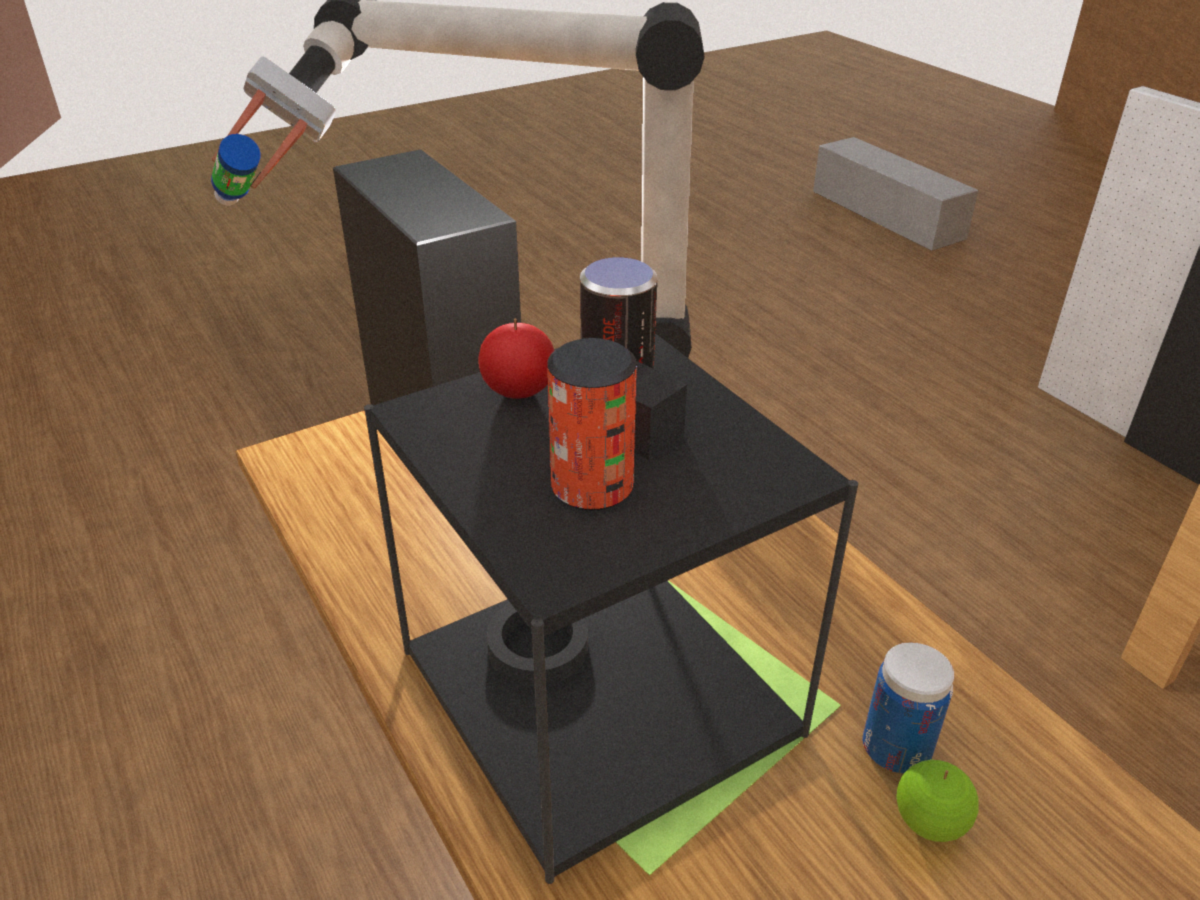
(1) Can the hand, opened 42 millimeters, get around the jar located at (908, 706)? Reply YES or NO.
Solution: NO
(2) Tell me how far into the scene the bottle located at (234, 168) sits, measured from the camera. [mm]
Solution: 1194 millimeters
(3) Width of the can located at (592, 422) please. [mm]
Solution: 64 millimeters
(4) What length does the can located at (592, 422) have? [mm]
Solution: 132 millimeters
(5) quick check: the jar located at (908, 706) or the can located at (592, 422) closer to cam?
Solution: the can
(6) How long is the jar located at (908, 706) physically? [mm]
Solution: 128 millimeters
